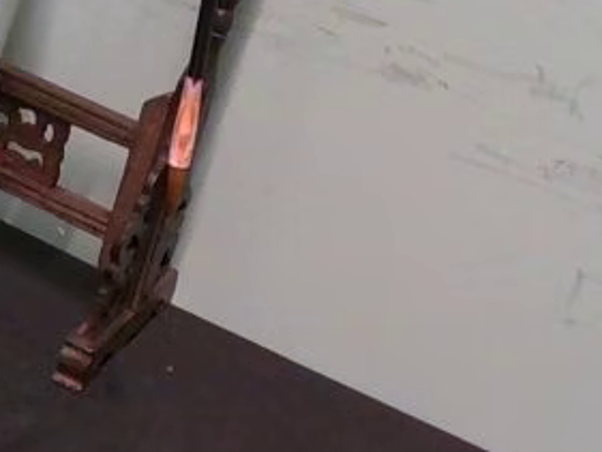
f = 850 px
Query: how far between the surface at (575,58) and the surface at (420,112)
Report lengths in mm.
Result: 69
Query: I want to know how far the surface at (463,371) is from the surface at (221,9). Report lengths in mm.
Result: 207
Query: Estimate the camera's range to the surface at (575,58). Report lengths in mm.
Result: 359
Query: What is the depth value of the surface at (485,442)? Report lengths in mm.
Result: 420
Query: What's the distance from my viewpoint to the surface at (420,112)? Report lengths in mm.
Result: 385
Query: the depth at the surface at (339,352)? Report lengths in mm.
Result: 431
